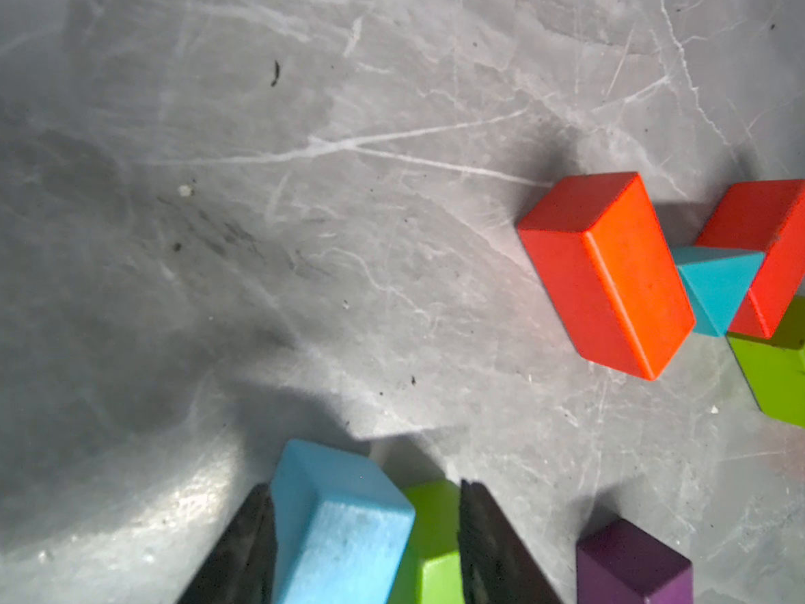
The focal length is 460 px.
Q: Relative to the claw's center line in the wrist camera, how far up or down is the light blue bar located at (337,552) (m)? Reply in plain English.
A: 0.014m down.
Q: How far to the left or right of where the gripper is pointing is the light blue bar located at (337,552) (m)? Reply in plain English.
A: From here, 0.010m to the left.
